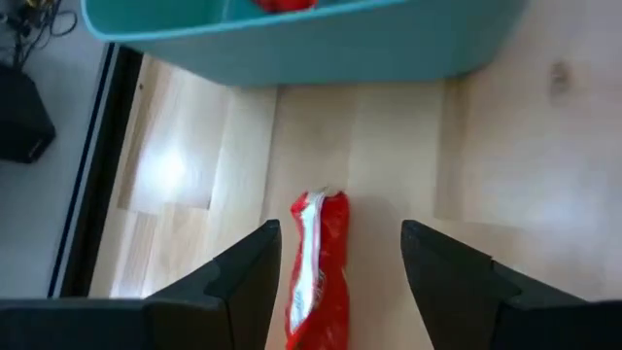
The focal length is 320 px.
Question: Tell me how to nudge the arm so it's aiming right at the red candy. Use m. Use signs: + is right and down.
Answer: (-0.01, 0.03)

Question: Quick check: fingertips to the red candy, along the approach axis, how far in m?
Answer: 0.02

